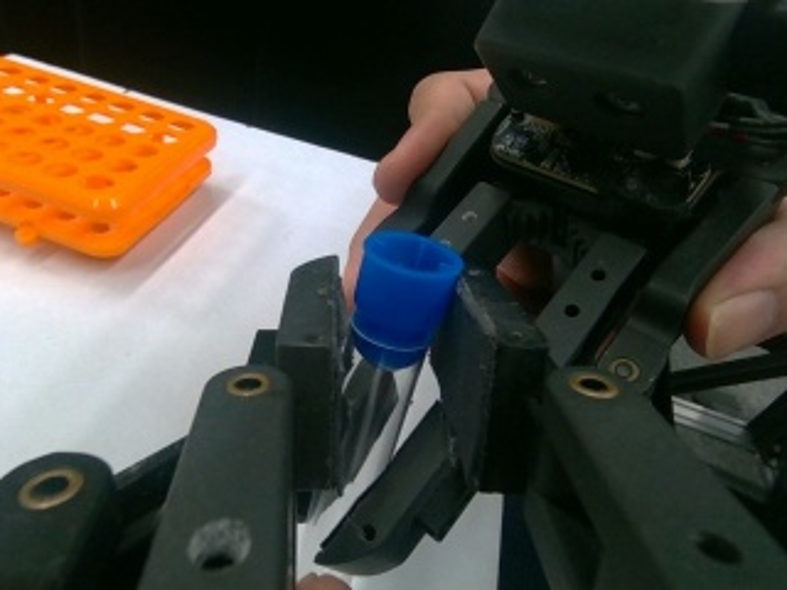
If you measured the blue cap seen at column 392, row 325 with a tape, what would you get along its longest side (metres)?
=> 0.024 m
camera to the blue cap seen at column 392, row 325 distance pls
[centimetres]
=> 8.8 cm
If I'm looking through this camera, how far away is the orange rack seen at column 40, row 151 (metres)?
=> 0.299 m
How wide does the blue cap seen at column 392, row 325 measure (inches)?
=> 0.6 in
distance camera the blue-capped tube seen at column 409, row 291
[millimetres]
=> 85 mm
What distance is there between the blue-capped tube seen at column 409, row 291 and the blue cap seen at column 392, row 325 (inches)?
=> 0.3 in
